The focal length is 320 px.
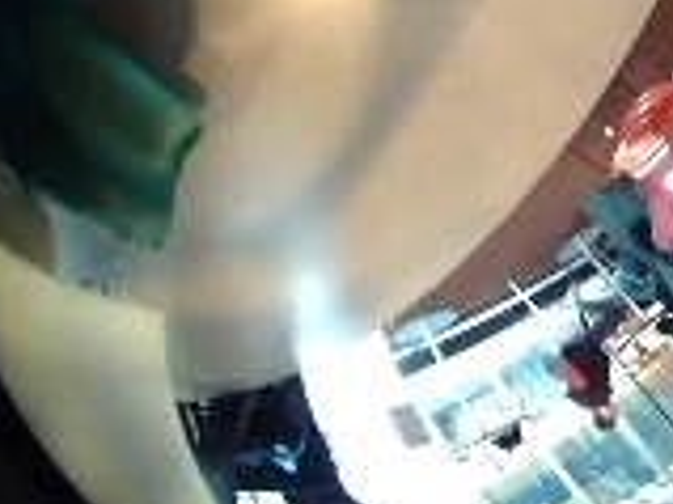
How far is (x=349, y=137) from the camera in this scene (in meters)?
0.09

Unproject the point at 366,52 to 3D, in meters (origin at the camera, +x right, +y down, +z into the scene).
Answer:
(0.004, -0.047, 0.071)

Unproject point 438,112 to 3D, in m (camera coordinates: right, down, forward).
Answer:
(0.029, -0.042, 0.089)

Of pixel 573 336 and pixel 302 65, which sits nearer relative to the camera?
pixel 302 65

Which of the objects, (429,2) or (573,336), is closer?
(429,2)

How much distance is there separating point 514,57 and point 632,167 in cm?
135.4

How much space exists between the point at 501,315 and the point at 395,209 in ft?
11.25

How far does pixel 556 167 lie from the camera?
1.40m

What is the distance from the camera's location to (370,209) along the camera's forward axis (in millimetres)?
123

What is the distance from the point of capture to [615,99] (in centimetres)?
101.7

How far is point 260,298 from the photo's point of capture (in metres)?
0.16

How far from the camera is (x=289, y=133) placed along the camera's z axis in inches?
3.52

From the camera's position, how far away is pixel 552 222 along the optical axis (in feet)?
6.37

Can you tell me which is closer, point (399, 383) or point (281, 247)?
point (281, 247)

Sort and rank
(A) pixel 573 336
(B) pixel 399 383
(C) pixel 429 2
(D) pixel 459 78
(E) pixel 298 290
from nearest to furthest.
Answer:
(C) pixel 429 2 < (D) pixel 459 78 < (E) pixel 298 290 < (B) pixel 399 383 < (A) pixel 573 336

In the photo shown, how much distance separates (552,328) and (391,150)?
3.50 metres

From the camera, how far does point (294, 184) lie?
0.349 ft

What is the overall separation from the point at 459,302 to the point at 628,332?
190.2 centimetres

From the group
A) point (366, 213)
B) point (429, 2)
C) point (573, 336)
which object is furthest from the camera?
point (573, 336)

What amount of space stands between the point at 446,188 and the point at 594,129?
1712mm

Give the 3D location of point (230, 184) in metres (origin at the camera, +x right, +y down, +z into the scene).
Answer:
(-0.033, -0.018, 0.103)

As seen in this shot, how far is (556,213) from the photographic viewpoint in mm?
1853

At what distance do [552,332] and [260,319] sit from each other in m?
3.44
